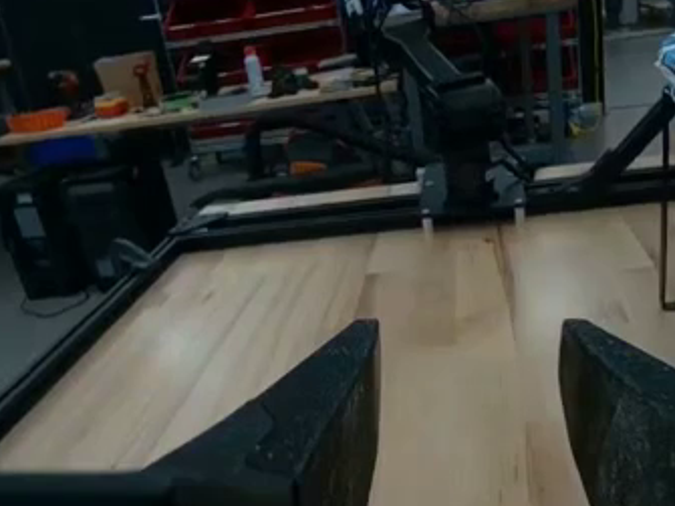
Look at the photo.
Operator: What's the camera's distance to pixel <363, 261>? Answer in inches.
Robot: about 28.2 inches
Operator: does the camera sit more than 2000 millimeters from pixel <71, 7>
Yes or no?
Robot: yes
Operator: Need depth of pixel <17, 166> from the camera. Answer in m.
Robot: about 3.556 meters
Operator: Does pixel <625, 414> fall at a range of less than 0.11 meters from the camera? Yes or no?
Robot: yes
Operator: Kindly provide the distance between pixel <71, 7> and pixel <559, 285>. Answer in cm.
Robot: about 430.4 centimeters
